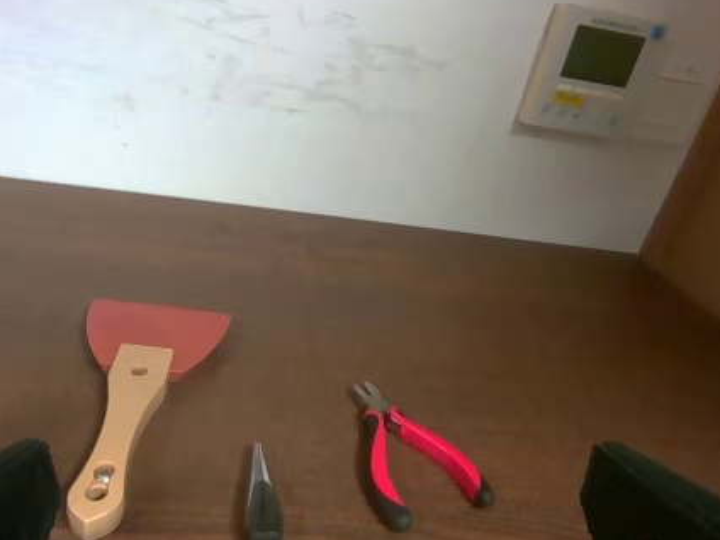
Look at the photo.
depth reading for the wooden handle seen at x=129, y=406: 12.0 in.
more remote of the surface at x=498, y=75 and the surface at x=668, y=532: The surface at x=498, y=75.
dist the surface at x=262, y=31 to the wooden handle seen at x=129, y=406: 15.5 in.
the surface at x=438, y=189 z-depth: 26.1 in.
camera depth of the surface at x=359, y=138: 24.1 in.
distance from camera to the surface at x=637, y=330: 22.4 in.
